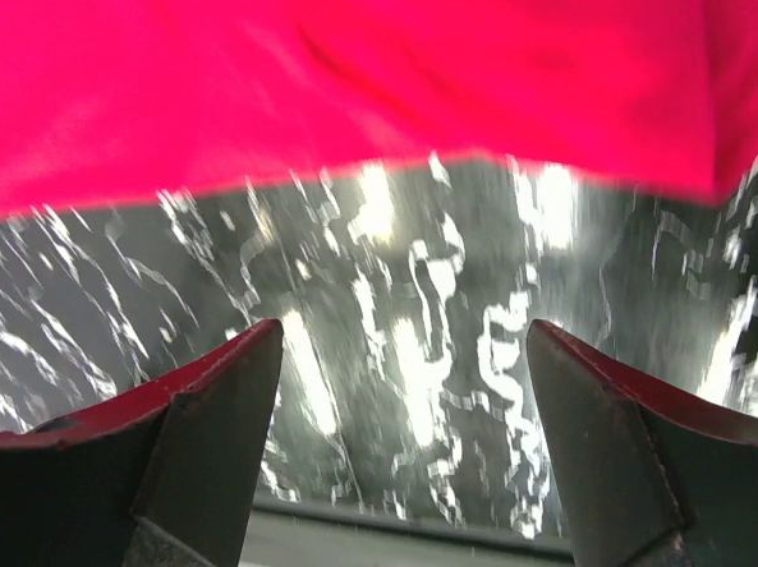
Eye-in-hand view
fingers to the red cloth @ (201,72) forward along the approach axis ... 4.8 in
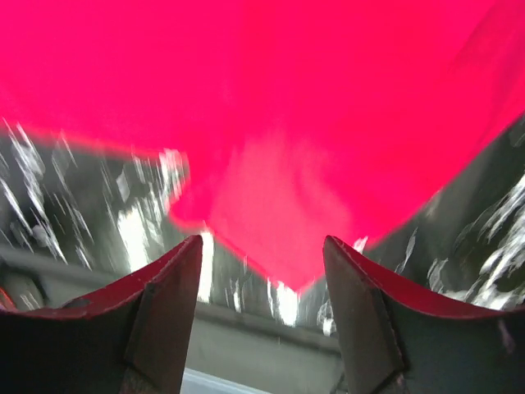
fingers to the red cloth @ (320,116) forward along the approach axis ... 4.8 in
